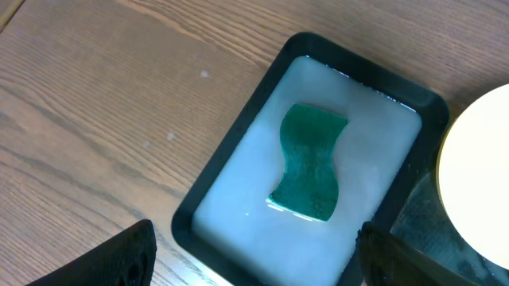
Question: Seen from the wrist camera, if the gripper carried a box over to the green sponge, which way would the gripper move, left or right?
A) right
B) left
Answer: A

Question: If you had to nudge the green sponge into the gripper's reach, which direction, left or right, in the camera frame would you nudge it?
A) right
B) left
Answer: B

